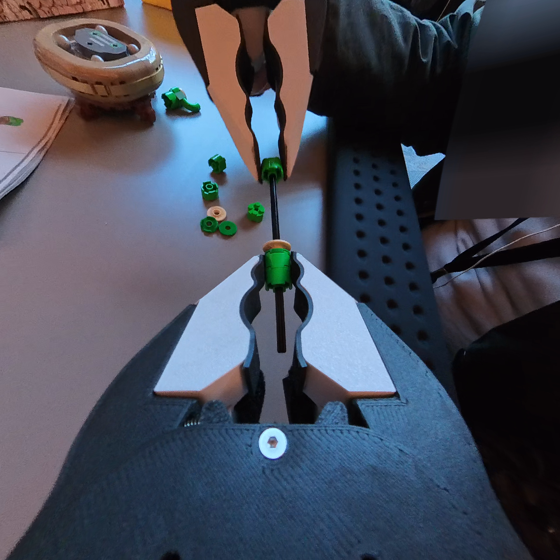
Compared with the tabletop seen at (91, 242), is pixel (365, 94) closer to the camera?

No.

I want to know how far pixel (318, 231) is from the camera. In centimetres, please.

Approx. 23.7 cm.

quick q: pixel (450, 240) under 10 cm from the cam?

No.

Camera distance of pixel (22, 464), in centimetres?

Approx. 12.4 cm.

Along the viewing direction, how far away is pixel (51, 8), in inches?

Approx. 12.1 in.

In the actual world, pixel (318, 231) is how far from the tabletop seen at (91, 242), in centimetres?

Approx. 19.6 cm.

